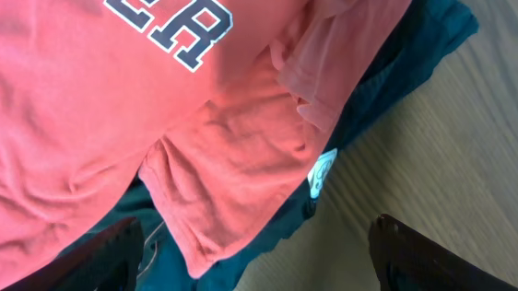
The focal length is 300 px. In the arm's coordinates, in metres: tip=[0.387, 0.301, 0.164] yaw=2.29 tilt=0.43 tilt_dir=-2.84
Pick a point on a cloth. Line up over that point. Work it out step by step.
Cloth: pixel (228, 163)
Spot straight below the gripper: (224, 160)
Offset right in the picture ≈ 0.002 m
Offset up in the picture ≈ -0.002 m
Picture right, in the arm's axes = (cos(yaw), sin(yaw)) = (cos(2.29), sin(2.29)) = (-0.659, 0.752)
Picture up, in the arm's axes = (-sin(yaw), cos(yaw)) = (-0.752, -0.659)
Move = offset right × picture right + offset up × picture up = 0.002 × (-0.659, 0.752) + (-0.002) × (-0.752, -0.659) = (0.000, 0.003) m
Goal = tip + move = (0.387, 0.301) + (0.000, 0.003) = (0.387, 0.304) m
Length of the move = √(0.000² + 0.003²) = 0.003 m
Lined up to begin with (within 0.02 m)? 0.003 < 0.02, so yes
